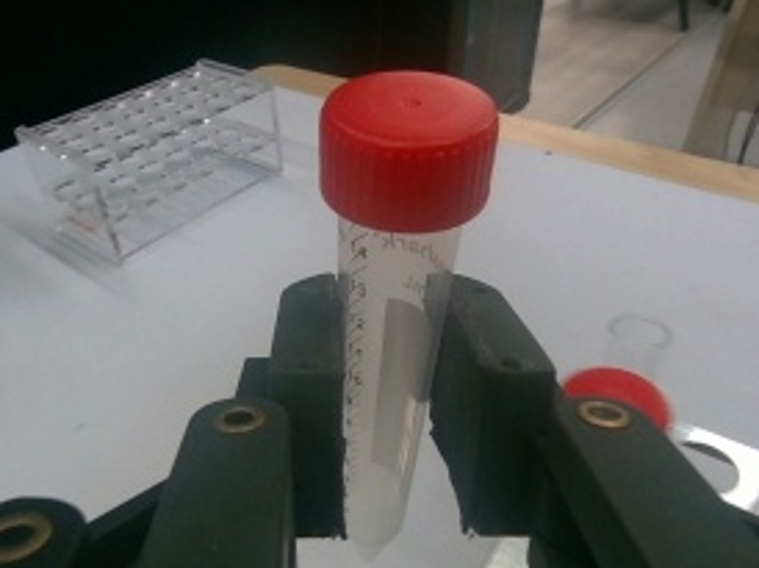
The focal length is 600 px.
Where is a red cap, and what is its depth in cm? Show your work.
Location: (405, 120)
Opposite edges: (322, 152), (494, 152)
Size in pixels = 494 - 322 = 172 px
Actual size ≈ 1.9 cm
Distance = focal length × actual size / size in pixels = 600 × 1.9 / 172 = 6.6 cm
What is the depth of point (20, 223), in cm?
43.4
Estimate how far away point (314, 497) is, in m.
0.08
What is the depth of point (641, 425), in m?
0.07
